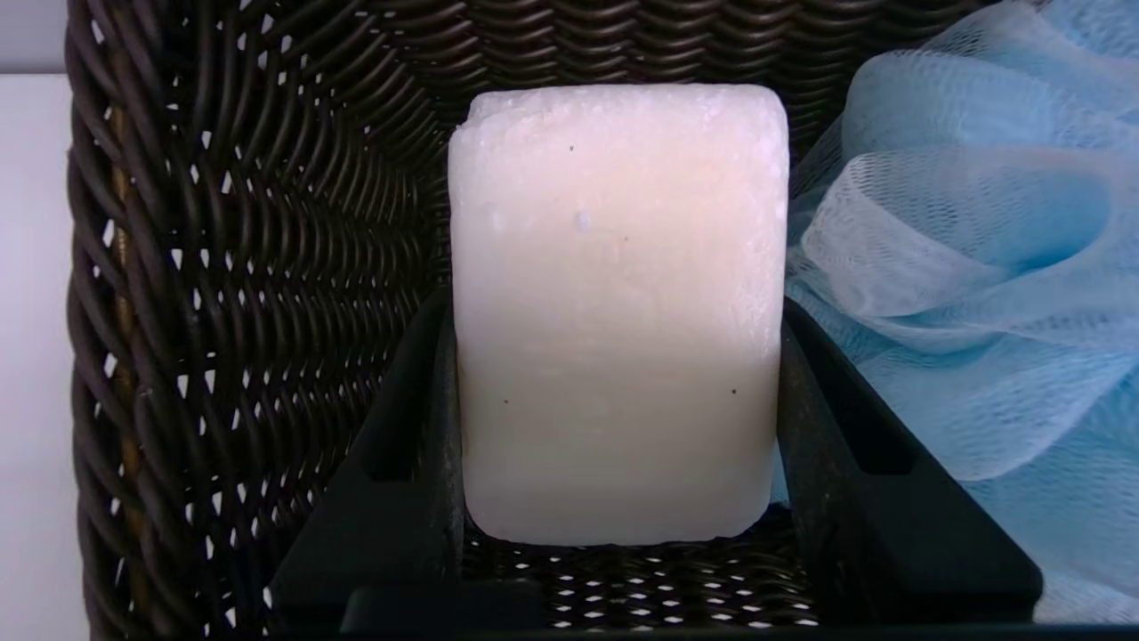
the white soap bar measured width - 2.4 inches.
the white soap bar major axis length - 3.5 inches.
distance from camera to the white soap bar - 4.2 inches.
